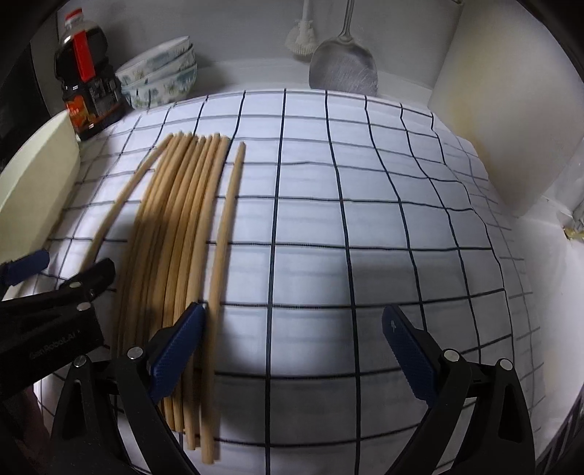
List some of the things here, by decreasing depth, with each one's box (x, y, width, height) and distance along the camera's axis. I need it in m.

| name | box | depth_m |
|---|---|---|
| floral ceramic bowl | [122, 63, 75, 46] | 0.205 |
| metal spatula | [309, 0, 69, 96] | 0.203 |
| wooden chopstick | [200, 143, 46, 321] | 0.125 |

